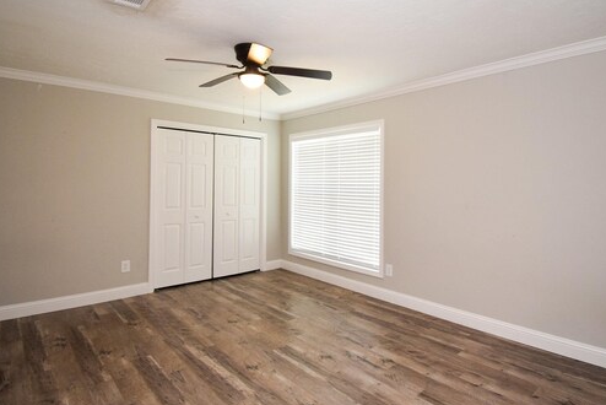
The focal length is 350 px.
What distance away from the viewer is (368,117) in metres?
4.38

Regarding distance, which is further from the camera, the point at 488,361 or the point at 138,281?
the point at 138,281

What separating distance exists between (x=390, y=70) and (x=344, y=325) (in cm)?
258

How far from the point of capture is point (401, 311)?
392cm

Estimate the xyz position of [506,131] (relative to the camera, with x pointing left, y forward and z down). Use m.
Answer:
(-1.89, 3.10, -0.66)

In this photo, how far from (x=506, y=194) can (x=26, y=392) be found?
4.00 m

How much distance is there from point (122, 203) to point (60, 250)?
0.78 metres

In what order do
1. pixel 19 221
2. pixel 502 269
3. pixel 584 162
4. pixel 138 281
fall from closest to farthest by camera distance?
pixel 584 162
pixel 502 269
pixel 19 221
pixel 138 281

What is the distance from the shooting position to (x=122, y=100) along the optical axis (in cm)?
436

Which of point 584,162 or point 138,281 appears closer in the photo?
point 584,162

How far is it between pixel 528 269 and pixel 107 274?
4527 millimetres

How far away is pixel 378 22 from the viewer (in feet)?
7.77

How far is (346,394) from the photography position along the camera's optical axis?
95.4 inches

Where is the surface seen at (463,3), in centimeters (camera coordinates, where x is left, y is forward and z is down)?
(-101, 207, -125)

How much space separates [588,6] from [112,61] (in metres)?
3.85

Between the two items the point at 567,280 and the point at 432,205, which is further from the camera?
the point at 432,205

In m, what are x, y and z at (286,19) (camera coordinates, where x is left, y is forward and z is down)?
(0.11, 2.37, -1.27)

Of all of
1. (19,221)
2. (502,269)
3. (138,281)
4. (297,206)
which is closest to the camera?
(502,269)

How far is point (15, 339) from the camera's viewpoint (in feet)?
11.2

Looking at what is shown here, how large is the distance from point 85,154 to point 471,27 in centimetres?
417

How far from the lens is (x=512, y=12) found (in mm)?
2168

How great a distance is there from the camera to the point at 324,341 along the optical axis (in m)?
3.22

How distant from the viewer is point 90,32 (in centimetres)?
272
